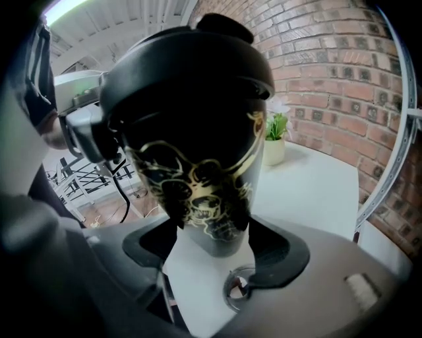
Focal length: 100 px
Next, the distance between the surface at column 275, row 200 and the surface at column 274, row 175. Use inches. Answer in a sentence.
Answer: From the surface at column 275, row 200 to the surface at column 274, row 175 it is 3.5 inches.
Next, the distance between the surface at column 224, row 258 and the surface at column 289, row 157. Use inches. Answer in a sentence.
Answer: From the surface at column 224, row 258 to the surface at column 289, row 157 it is 14.6 inches.
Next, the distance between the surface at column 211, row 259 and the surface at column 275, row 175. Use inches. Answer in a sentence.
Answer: From the surface at column 211, row 259 to the surface at column 275, row 175 it is 9.6 inches.
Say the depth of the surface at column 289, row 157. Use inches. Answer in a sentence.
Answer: From the viewpoint of this photo, the surface at column 289, row 157 is 12.2 inches away.
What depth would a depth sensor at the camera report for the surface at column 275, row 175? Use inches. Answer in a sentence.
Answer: By my estimate, the surface at column 275, row 175 is 9.7 inches from the camera.
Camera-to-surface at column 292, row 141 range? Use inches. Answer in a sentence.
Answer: From the viewpoint of this photo, the surface at column 292, row 141 is 16.4 inches away.
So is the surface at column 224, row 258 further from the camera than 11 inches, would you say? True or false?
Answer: false
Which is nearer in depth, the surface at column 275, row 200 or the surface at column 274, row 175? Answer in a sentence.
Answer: When the surface at column 275, row 200 and the surface at column 274, row 175 are compared by distance to the camera, the closer is the surface at column 275, row 200.
